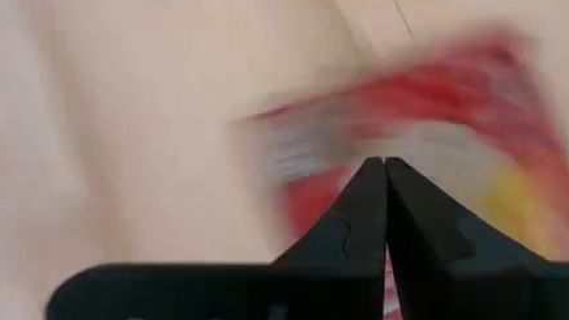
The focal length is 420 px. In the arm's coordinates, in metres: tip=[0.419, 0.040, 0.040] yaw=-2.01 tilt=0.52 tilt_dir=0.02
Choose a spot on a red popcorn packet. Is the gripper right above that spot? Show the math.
Red popcorn packet: pixel (448, 112)
Where the gripper would land: (407, 163)
Gap right in the picture ≈ 0.014 m
Gap up in the picture ≈ 0.018 m
Picture right, in the arm's axes = (cos(yaw), sin(yaw)) = (cos(-2.01), sin(-2.01)) = (-0.425, -0.905)
Picture up, in the arm's axes = (-sin(yaw), cos(yaw)) = (0.905, -0.425)
Move = gap right * picture right + gap up * picture up = 0.014 * (-0.425, -0.905) + 0.018 * (0.905, -0.425) = (0.010, -0.020) m
Target = tip + move = (0.419, 0.040) + (0.010, -0.020) = (0.429, 0.020) m
Length of the move = sqrt(0.010^2 + (-0.020)^2) = 0.022 m
Lined up (within 0.02 m)? 0.022 >= 0.02, so no
